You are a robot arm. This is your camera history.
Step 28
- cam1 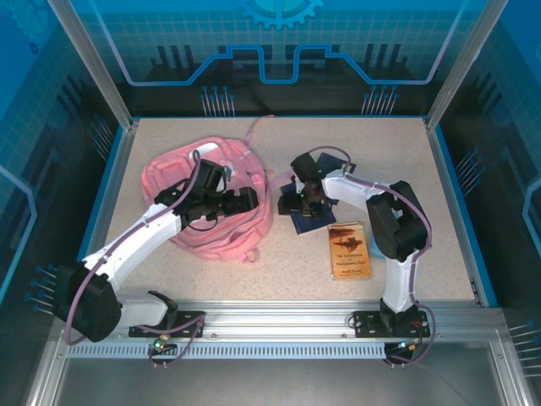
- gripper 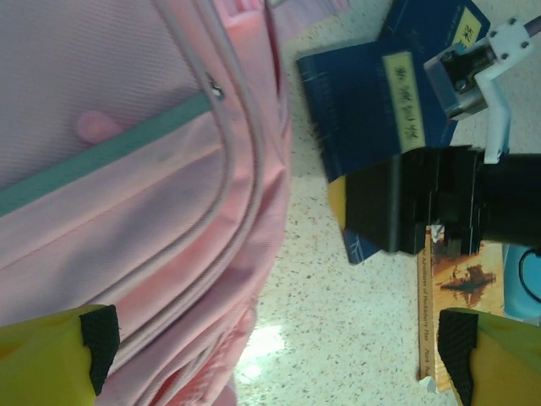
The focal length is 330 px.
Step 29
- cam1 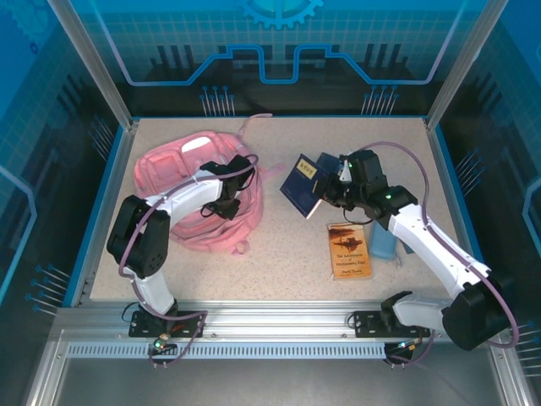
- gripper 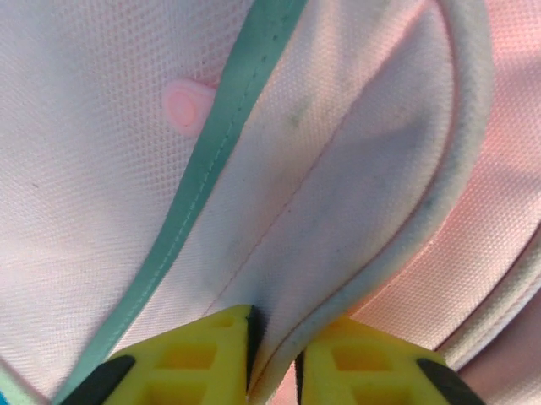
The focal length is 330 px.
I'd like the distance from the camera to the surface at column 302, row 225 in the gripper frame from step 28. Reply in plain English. Estimated at 277 mm.
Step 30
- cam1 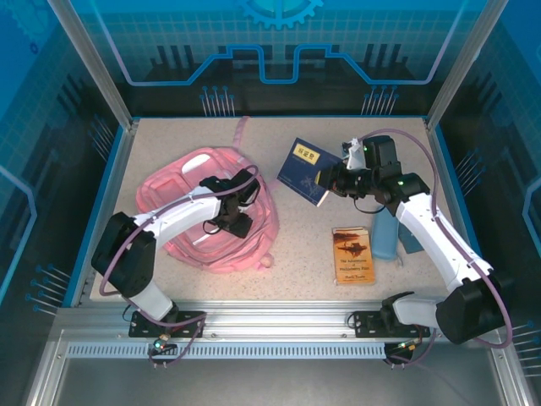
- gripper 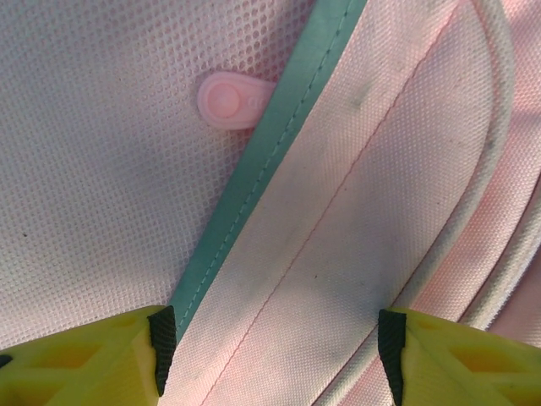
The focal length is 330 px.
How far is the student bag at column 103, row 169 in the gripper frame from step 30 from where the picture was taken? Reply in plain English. It's roughly 94 mm from the lens.
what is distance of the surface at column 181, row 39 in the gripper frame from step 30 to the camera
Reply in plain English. It's 82 mm away.
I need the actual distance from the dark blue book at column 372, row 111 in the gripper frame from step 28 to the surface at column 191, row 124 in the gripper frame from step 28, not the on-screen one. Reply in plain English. approx 197 mm
